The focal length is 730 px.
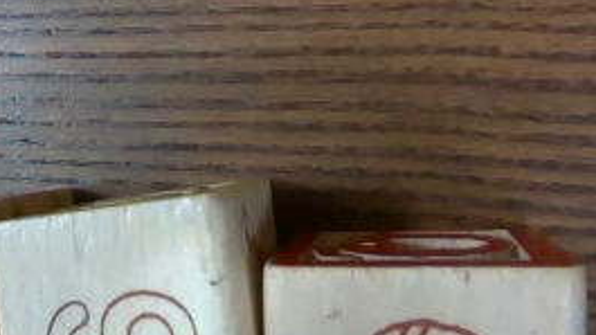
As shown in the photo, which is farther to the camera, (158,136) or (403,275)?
(158,136)

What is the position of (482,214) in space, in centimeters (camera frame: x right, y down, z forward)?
(2.3, 0.6, 10.0)

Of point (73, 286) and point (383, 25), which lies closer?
point (73, 286)

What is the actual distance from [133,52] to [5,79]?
22 millimetres

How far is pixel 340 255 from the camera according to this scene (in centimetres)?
7.9

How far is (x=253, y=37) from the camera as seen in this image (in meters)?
0.102

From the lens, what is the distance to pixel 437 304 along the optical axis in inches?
2.76

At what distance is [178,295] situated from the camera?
2.81 inches

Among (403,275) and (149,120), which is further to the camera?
(149,120)

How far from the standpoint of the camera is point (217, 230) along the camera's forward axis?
71 millimetres

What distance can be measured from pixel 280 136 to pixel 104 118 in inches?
1.03

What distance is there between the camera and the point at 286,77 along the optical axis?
10.2 centimetres

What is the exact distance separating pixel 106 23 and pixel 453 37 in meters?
0.048

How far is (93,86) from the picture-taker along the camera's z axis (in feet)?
0.348

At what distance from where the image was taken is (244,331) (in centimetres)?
7.2

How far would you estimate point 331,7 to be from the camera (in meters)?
0.101

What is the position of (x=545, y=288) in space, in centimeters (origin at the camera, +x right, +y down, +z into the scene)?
(2.1, 1.1, 6.9)

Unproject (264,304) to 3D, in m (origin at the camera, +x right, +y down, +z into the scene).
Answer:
(-0.003, 0.014, 0.073)

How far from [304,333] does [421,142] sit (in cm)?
3.7
